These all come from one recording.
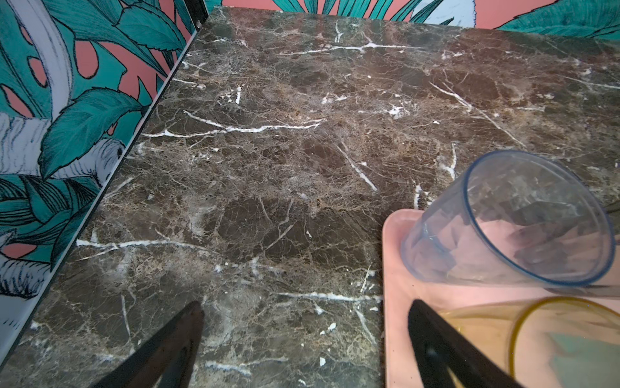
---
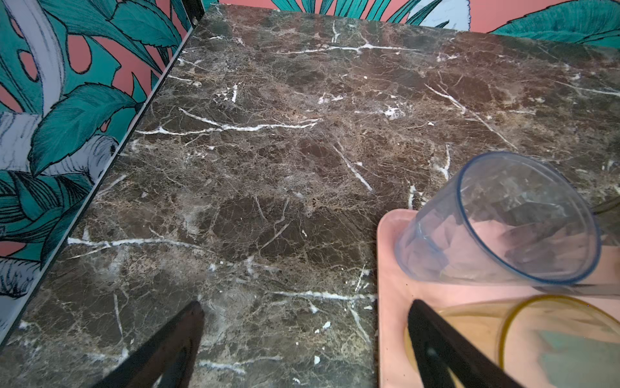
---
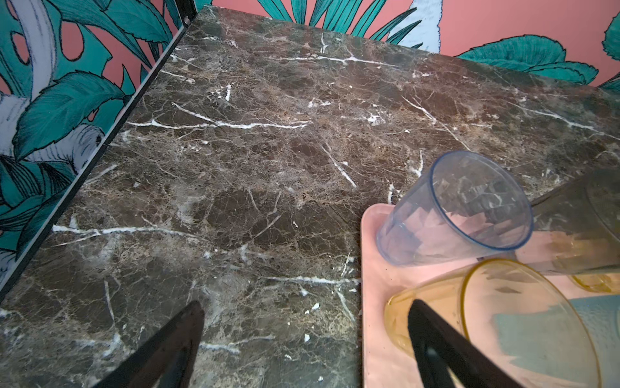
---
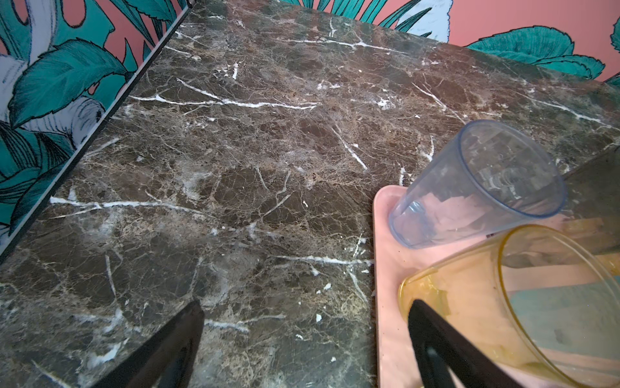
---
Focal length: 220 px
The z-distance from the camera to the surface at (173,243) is 24.4 centimetres.
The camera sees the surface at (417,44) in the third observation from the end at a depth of 43.4 centimetres.
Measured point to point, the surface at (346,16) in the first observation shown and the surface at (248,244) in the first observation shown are 49.2 centimetres apart.
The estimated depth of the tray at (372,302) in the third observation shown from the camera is 26.0 centimetres.
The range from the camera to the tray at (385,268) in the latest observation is 25.9 centimetres.
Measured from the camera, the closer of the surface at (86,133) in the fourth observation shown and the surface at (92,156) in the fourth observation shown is the surface at (92,156) in the fourth observation shown.
